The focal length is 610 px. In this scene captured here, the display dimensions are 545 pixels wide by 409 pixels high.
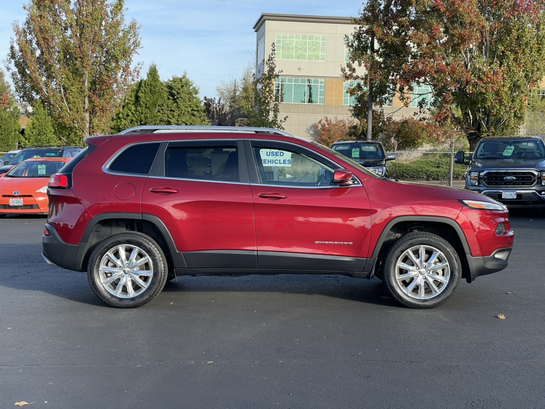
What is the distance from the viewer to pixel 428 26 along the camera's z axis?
21.4m

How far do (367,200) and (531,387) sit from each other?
8.14 ft

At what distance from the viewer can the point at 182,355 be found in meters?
4.97

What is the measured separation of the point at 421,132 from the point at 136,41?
20117mm

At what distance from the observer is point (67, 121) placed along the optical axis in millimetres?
27219

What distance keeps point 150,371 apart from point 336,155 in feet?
9.82

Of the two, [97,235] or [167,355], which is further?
[97,235]

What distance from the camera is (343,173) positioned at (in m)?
6.19

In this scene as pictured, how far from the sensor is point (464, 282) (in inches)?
307

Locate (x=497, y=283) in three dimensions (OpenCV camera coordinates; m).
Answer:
(2.84, 0.99, 7.70)

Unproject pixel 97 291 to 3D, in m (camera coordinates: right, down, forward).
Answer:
(-1.82, 0.90, 6.34)

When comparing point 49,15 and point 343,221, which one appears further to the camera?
point 49,15

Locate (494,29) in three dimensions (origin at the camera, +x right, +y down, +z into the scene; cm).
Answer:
(789, -623, 2173)

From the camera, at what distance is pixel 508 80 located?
21.5m

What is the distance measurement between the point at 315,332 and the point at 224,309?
1207 mm

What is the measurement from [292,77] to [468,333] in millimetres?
46636

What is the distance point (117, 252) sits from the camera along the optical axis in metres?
6.43

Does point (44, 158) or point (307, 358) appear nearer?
point (307, 358)

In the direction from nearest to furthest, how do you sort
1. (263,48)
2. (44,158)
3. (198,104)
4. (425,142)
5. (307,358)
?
(307,358), (44,158), (198,104), (425,142), (263,48)

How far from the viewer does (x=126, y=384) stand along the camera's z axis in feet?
14.3

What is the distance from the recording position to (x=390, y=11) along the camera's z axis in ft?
74.9

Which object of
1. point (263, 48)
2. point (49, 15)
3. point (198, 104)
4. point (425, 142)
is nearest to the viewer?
point (49, 15)

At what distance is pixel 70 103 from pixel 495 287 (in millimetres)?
23530
